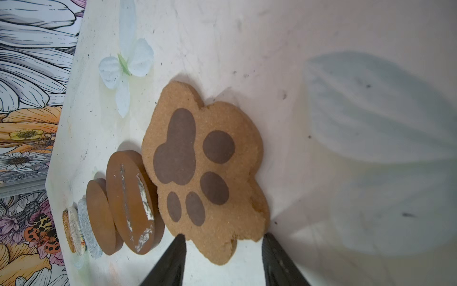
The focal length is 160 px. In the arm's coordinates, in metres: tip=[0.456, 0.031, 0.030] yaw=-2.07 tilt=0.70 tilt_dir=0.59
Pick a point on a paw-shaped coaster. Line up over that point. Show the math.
Paw-shaped coaster: at (202, 147)
Going straight down, the gripper lands at: (232, 232)
Error right in the picture ≈ -0.025 m
Error up in the picture ≈ 0.049 m
Picture right, in the arm's axes = (cos(yaw), sin(yaw)) = (cos(-2.07), sin(-2.07)) = (-0.479, -0.878)
Picture up, in the arm's axes = (-sin(yaw), cos(yaw)) = (0.878, -0.479)
Move = error right × picture right + error up × picture up = -0.025 × (-0.479, -0.878) + 0.049 × (0.878, -0.479) = (0.055, -0.002) m
Goal = tip + move = (0.456, 0.031) + (0.055, -0.002) = (0.511, 0.029) m
Length of the move = √(0.055² + (-0.002)²) = 0.055 m
Lined up before the move (within 0.02 m)? 0.055 ≥ 0.02, so no
